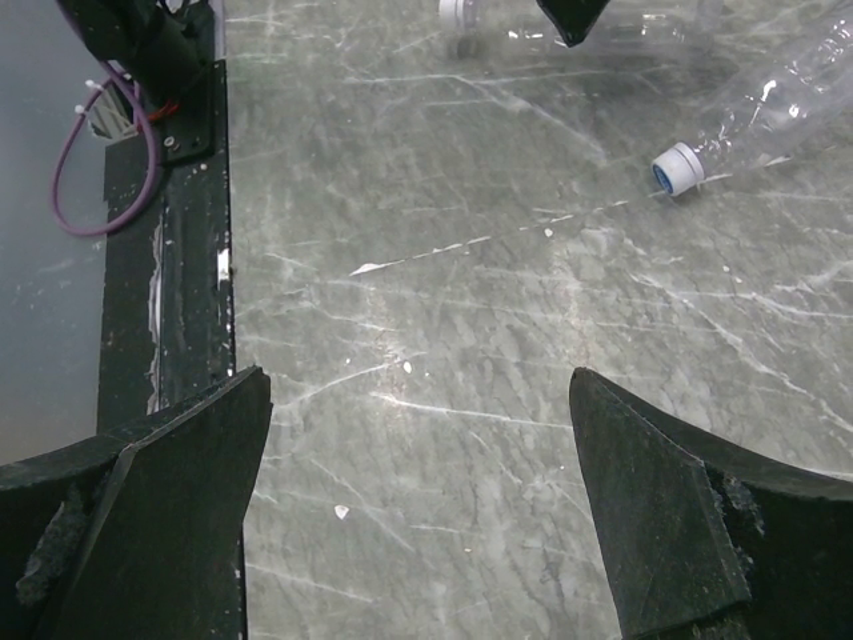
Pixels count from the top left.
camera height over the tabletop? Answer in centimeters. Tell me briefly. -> It's 35.2cm up.
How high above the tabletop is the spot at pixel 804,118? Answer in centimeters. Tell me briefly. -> Its height is 2.1cm.
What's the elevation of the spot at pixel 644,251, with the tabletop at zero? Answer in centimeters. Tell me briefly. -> Its height is 0.0cm.
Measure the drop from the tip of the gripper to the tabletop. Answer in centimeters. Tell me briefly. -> The drop is 20.9cm.
